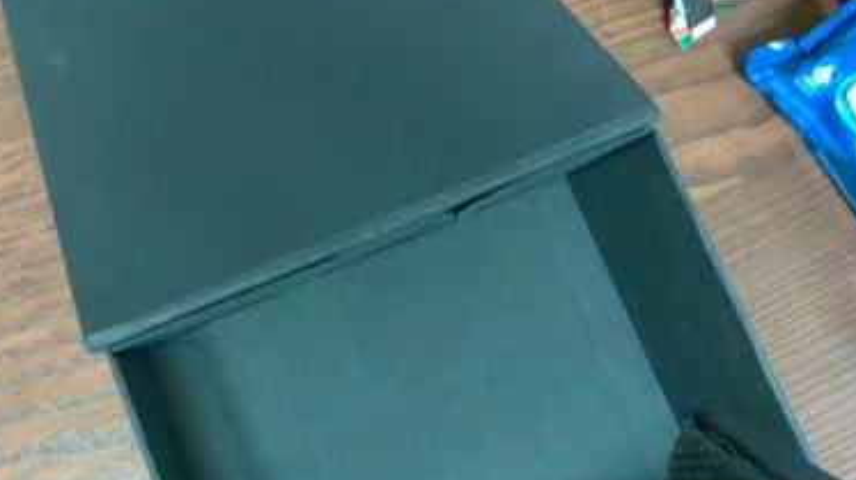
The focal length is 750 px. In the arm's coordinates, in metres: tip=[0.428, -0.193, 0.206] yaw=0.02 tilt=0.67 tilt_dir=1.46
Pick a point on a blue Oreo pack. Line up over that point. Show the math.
Blue Oreo pack: pixel (836, 81)
Where the gripper would land: (260, 377)
Error right in the picture ≈ 0.237 m
Error up in the picture ≈ 0.122 m
Picture right, in the arm's axes = (cos(yaw), sin(yaw)) = (cos(0.02), sin(0.02)) = (1.000, 0.020)
Picture up, in the arm's axes = (-sin(yaw), cos(yaw)) = (-0.020, 1.000)
Move = error right × picture right + error up × picture up = 0.237 × (1.000, 0.020) + 0.122 × (-0.020, 1.000) = (0.235, 0.127) m
Target = tip + move = (0.428, -0.193) + (0.235, 0.127) = (0.663, -0.066) m
Distance to move = √(0.235² + 0.127²) = 0.267 m
Lined up before moving (within 0.02 m)? 0.267 ≥ 0.02, so no
